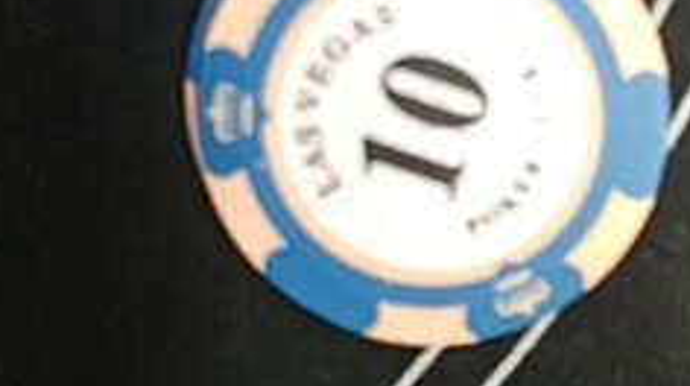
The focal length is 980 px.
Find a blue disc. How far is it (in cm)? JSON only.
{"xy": [431, 74], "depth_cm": 8.0}
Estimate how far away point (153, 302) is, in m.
0.090
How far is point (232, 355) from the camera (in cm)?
9.1
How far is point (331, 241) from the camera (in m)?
0.082
